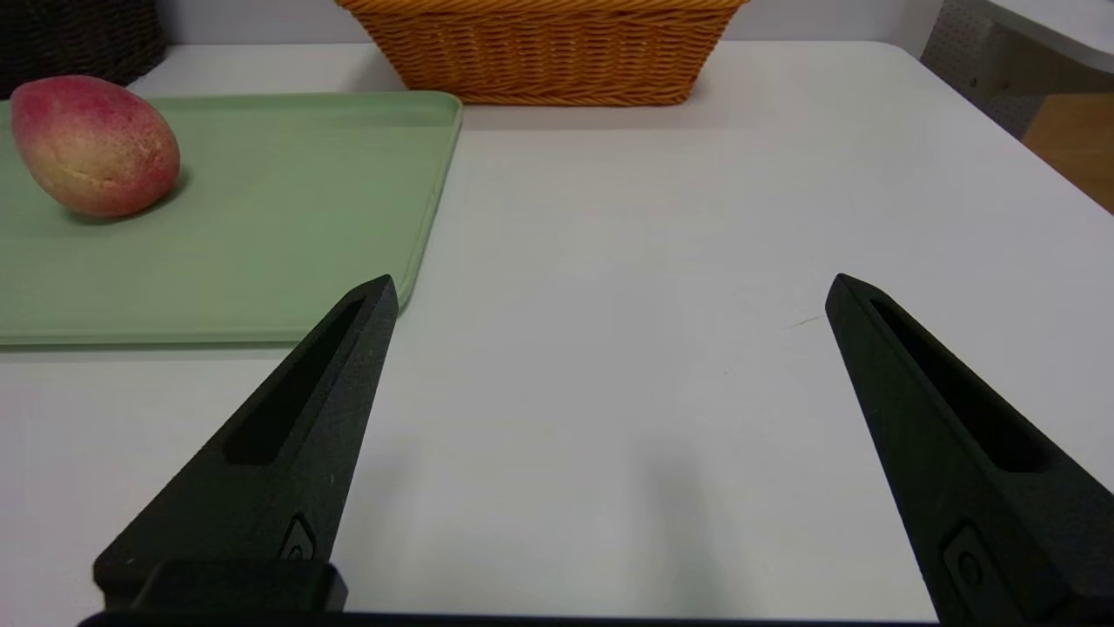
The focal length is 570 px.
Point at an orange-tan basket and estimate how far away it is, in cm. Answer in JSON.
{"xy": [613, 53], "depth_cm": 40.2}
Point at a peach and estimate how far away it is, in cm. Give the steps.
Pixel: (94, 136)
Endpoints: (79, 76), (114, 216)
Size in the image = sqrt((114 - 79)^2 + (216 - 76)^2) = 144 px
Physical size: about 7.5 cm
Depth = focal length * physical size / size in the image = 570 * 7.5 / 144 = 29.7 cm
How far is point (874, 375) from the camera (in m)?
0.10
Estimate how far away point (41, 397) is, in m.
0.23
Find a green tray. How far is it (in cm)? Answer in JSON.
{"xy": [296, 216], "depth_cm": 33.2}
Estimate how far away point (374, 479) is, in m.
0.21
